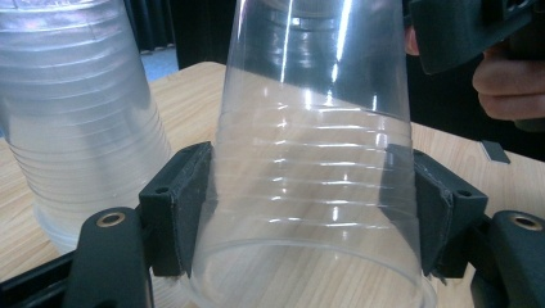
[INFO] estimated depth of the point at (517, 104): 155 mm
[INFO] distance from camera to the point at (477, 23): 84 mm
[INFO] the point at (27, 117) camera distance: 95 mm
